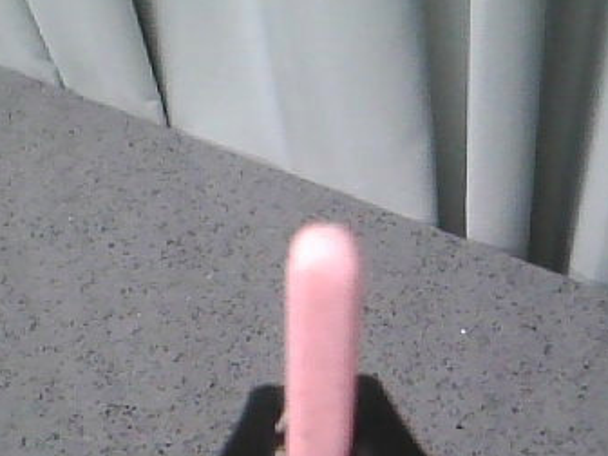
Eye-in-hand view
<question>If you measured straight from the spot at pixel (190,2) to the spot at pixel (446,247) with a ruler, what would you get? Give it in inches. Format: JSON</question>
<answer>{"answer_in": 8.0}</answer>
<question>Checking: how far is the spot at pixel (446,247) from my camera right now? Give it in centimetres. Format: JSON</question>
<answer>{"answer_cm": 47.9}</answer>
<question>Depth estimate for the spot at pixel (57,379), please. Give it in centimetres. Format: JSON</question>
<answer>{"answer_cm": 42.5}</answer>
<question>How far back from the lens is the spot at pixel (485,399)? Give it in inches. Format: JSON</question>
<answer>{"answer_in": 15.9}</answer>
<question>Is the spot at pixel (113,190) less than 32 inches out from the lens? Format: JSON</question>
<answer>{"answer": true}</answer>
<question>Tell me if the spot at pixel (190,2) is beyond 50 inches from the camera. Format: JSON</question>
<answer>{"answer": false}</answer>
